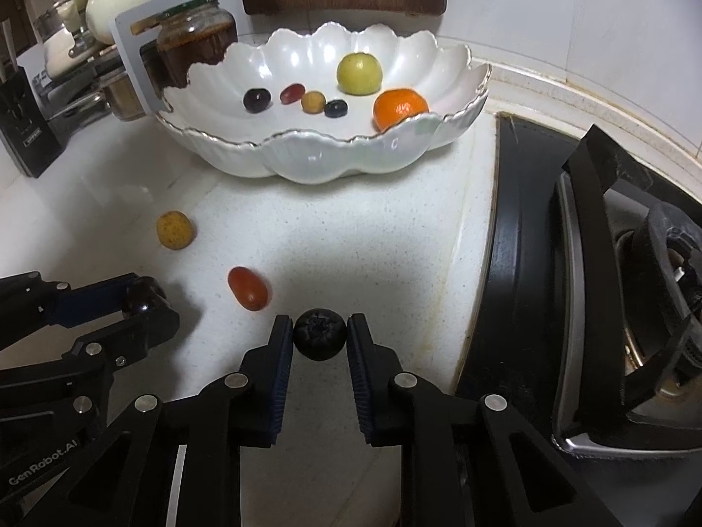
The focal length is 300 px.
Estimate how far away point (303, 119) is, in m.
0.270
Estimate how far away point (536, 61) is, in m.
0.234
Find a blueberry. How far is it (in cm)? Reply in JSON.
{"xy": [319, 330], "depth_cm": 11.8}
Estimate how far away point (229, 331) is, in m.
0.154
